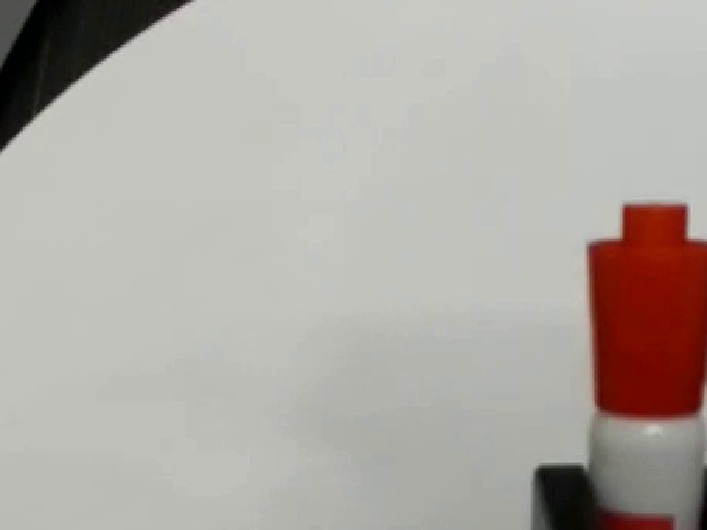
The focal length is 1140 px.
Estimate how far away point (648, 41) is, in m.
0.422
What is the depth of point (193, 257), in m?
0.438
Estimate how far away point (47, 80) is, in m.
1.269
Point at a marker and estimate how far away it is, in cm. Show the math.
Pixel: (651, 271)
Edge pixels: (590, 441), (704, 449)
Size in pixels = sqrt((704 - 590)^2 + (449 - 441)^2) = 114 px
Physical size ≈ 1.5 cm
Distance from the camera = focal length * physical size / size in pixels = 1140 * 1.5 / 114 = 15.0 cm
